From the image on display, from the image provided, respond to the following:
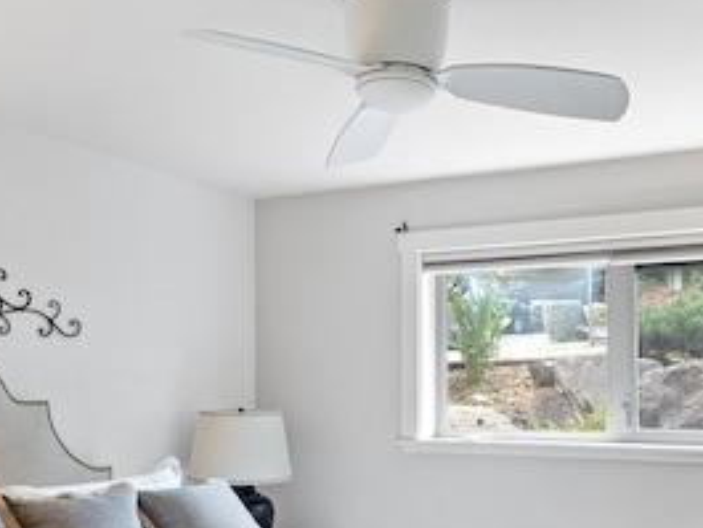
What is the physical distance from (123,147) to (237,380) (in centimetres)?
130

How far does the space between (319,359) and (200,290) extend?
0.65 meters

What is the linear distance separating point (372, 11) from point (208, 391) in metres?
2.59

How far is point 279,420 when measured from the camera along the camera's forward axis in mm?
4057

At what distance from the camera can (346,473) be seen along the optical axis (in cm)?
424

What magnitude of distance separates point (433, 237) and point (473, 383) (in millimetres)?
709

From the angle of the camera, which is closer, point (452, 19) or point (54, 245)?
point (452, 19)

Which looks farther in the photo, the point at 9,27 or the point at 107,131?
the point at 107,131

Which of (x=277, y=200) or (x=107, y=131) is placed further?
(x=277, y=200)

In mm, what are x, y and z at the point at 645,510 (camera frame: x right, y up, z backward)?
(1219, -1018, -3439)

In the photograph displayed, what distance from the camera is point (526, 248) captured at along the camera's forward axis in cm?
389

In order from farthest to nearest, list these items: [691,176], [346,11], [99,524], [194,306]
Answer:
[194,306] > [691,176] > [99,524] > [346,11]

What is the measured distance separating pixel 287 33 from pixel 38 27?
0.67 metres

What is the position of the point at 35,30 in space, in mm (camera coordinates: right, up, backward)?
(-827, 607, -2616)

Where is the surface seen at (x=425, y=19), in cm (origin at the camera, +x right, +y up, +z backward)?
(18, 56, -215)

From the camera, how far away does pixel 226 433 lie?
3889 millimetres

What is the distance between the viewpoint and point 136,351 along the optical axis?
3957mm

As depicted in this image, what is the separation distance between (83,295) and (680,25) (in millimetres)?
2521

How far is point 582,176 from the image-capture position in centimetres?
378

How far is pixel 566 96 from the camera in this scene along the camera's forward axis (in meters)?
2.10

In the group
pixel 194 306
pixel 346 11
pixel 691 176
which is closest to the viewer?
pixel 346 11

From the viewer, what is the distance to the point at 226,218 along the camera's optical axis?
4.53 m

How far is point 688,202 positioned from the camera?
3508 millimetres
